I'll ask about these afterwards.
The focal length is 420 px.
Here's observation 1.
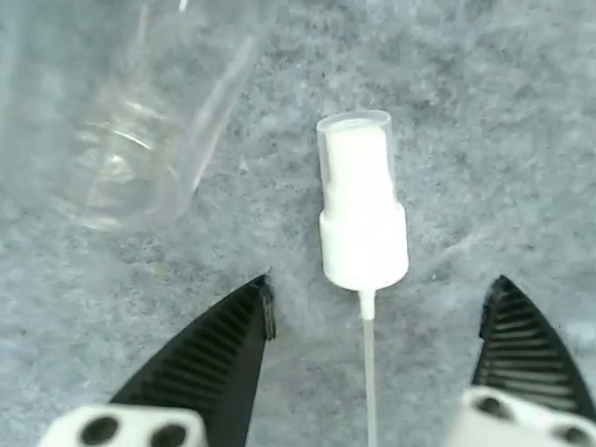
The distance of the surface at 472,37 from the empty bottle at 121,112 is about 91 millimetres.
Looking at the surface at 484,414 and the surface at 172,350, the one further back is the surface at 172,350.
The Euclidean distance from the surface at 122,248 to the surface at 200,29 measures 72 millimetres.
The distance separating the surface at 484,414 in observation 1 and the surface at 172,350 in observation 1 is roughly 66 millimetres.
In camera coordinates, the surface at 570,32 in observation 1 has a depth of 95 millimetres.
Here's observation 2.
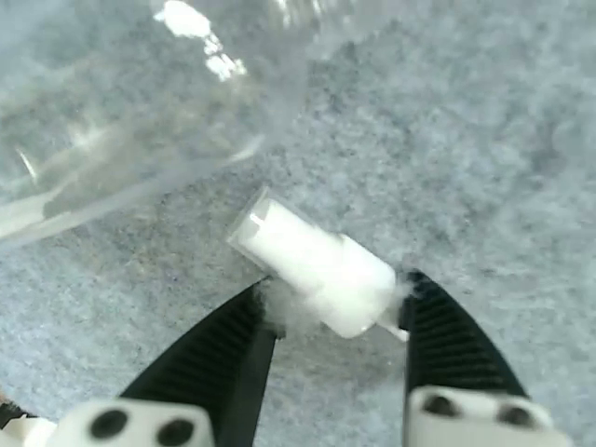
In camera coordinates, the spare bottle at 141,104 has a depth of 107 millimetres.
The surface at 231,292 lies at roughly 136 millimetres from the camera.
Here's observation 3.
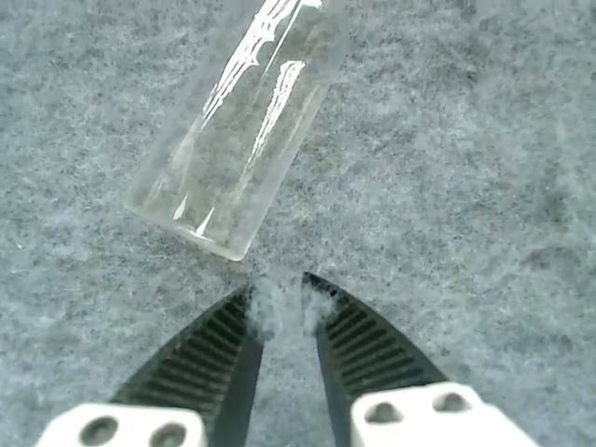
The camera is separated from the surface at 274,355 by 151 millimetres.
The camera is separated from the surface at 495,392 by 148 millimetres.
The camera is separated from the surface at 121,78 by 167 millimetres.
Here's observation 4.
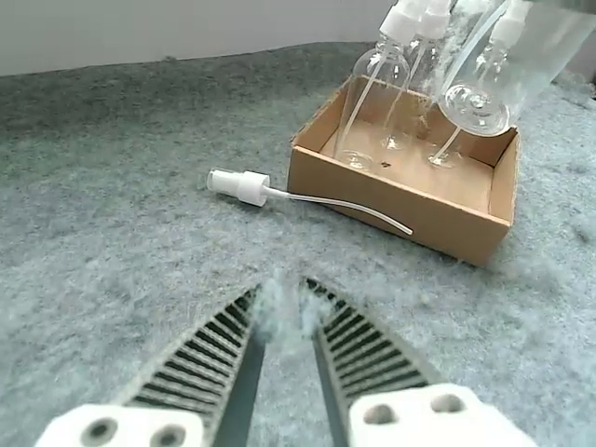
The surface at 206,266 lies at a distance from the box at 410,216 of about 139 millimetres.
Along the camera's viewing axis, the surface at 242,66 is 469 millimetres out.
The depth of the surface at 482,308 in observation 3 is 152 millimetres.
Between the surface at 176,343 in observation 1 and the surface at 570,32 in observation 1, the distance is 116 millimetres.
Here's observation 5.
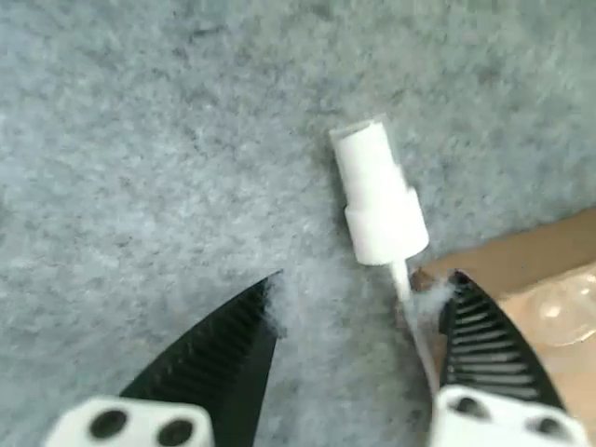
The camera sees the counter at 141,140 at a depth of 118 millimetres.
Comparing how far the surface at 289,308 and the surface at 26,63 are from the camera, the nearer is the surface at 26,63.
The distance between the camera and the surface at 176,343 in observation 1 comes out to 99 millimetres.
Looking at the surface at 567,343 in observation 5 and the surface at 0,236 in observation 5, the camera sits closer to the surface at 0,236 in observation 5.
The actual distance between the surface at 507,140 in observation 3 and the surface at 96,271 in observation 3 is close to 161 millimetres.
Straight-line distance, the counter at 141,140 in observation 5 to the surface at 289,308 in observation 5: 71 millimetres.
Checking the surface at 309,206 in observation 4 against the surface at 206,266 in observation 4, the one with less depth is the surface at 206,266 in observation 4.
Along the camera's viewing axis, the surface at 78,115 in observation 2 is 112 millimetres out.
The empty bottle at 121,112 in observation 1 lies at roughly 115 millimetres from the camera.
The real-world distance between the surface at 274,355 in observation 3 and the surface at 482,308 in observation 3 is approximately 77 millimetres.
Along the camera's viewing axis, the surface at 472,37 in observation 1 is 98 millimetres out.
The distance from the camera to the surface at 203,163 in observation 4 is 335 millimetres.
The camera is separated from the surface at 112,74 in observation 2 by 104 millimetres.
